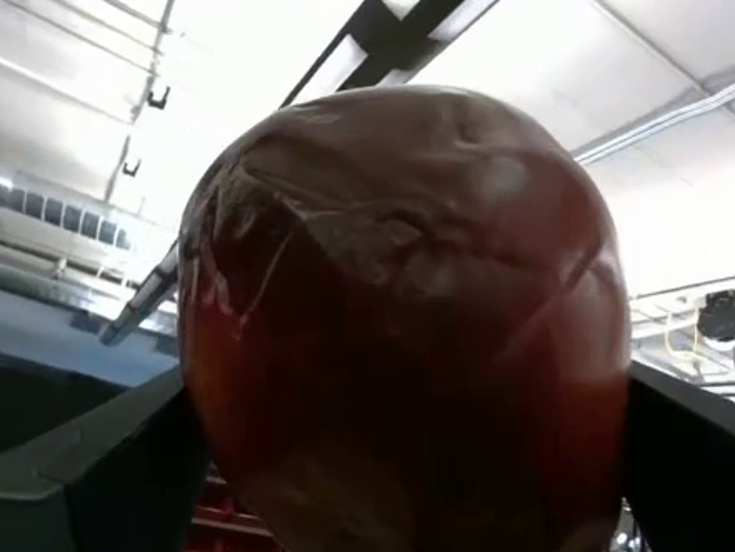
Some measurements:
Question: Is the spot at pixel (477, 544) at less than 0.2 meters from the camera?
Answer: Yes.

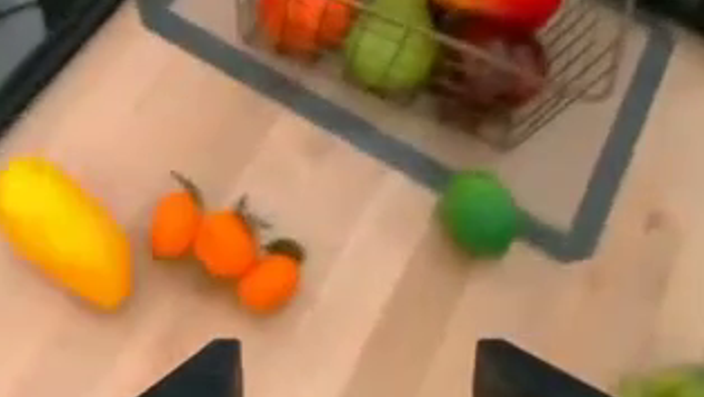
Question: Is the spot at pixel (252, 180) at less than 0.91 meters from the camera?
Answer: Yes.

